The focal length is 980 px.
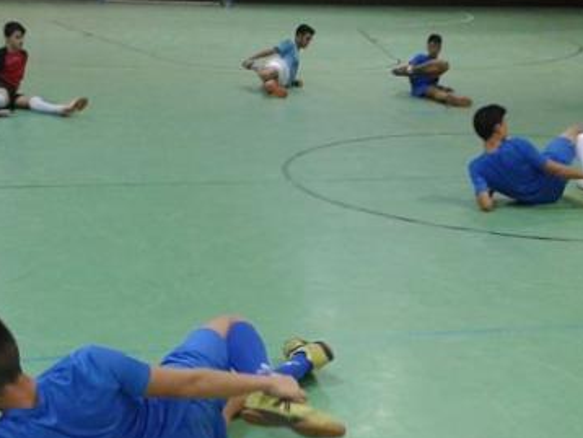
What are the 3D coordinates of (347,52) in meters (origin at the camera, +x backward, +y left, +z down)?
(-16.00, -0.91, -2.68)

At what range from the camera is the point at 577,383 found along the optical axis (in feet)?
14.0

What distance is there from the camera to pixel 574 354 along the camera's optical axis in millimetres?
4561

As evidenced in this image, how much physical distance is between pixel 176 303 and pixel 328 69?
9.45 meters

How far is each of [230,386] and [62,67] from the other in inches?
431

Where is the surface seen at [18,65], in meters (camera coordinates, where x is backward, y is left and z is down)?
(-10.49, 2.89, -1.62)

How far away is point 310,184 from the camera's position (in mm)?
7633

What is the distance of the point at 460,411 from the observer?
3.98 m

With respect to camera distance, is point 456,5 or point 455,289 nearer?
point 455,289

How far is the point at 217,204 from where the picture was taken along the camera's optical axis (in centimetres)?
702

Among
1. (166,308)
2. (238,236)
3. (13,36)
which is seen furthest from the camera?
(13,36)

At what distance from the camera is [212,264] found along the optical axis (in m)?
5.71

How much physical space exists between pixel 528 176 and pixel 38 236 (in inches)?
134

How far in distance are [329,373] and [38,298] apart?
66.9 inches

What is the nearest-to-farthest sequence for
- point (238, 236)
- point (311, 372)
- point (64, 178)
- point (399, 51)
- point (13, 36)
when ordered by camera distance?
point (311, 372)
point (238, 236)
point (64, 178)
point (13, 36)
point (399, 51)

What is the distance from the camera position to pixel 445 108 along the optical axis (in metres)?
11.3

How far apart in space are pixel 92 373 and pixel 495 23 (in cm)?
2042

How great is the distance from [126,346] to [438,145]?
17.6ft

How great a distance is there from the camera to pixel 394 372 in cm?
433

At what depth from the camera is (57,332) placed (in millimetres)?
4675

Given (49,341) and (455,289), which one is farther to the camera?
(455,289)

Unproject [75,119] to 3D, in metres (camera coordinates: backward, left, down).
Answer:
(-10.00, 2.18, -1.00)

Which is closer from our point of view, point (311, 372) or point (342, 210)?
point (311, 372)
